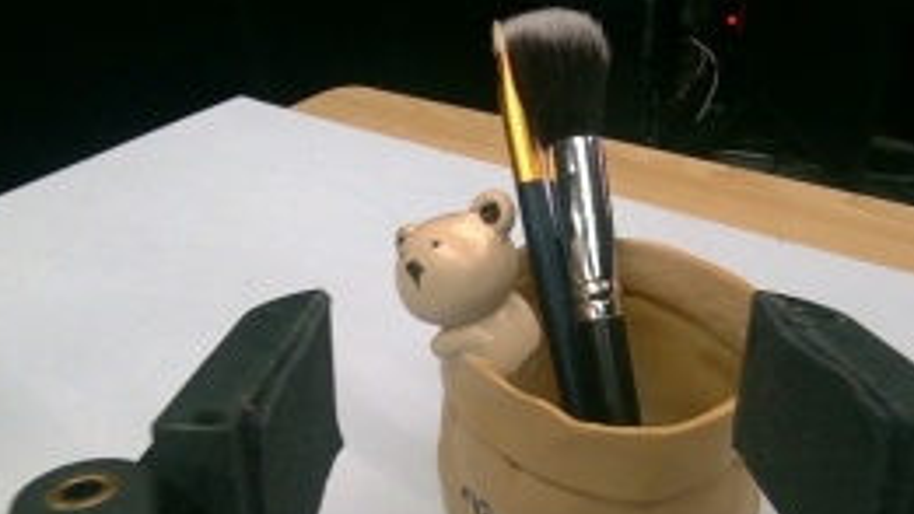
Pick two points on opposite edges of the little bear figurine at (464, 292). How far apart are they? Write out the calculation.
Actual span ≈ 3.0 cm
Edges: (448, 213), (477, 354)
Span in pixels = √((477 - 448)² + (354 - 213)²) = 144 px
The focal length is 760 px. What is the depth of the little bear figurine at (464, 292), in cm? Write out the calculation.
Depth = focal length × actual span / span in pixels = 760 × 3.0 / 144 = 15.8 cm
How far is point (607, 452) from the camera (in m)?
0.146
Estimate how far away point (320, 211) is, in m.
0.401
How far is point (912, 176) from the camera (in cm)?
173.2
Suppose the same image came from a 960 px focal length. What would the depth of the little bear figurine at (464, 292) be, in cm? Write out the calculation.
Depth = focal length × actual span / span in pixels = 960 × 3.0 / 144 = 20.0 cm
